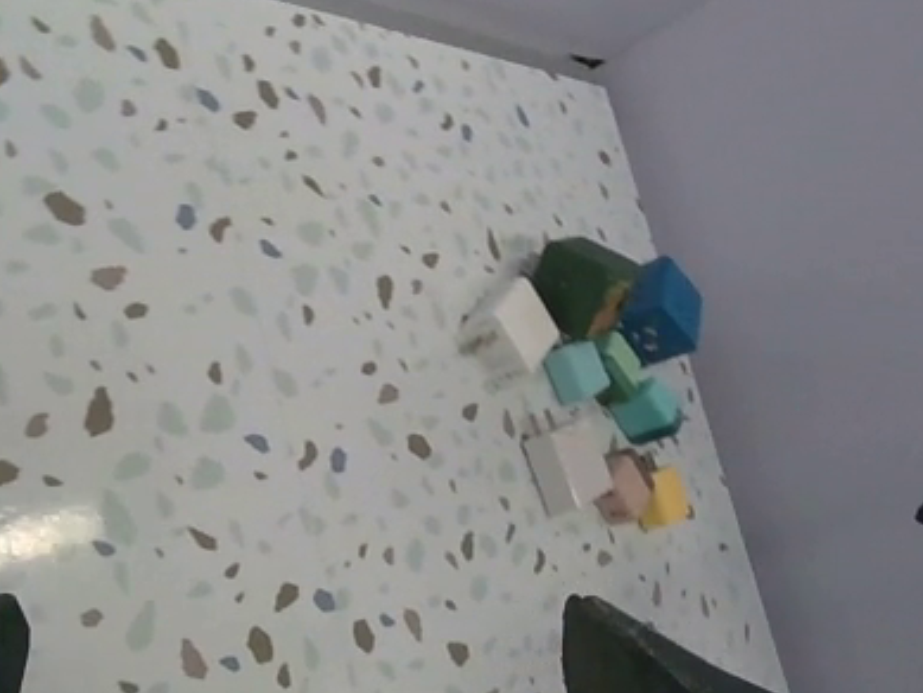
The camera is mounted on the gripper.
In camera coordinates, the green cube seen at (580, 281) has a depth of 65.2 centimeters.
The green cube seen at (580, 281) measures 6.7 centimeters across.
